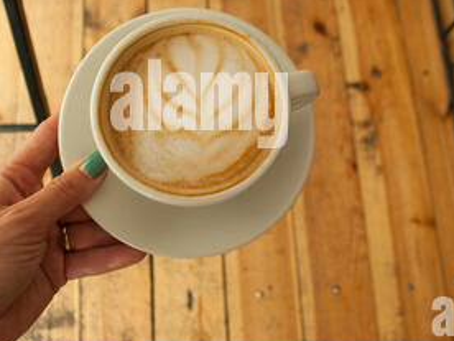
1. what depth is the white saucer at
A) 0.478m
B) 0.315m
B
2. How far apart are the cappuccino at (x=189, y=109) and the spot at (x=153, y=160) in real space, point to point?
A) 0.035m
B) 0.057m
A
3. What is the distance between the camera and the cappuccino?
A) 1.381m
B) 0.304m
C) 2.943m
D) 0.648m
B
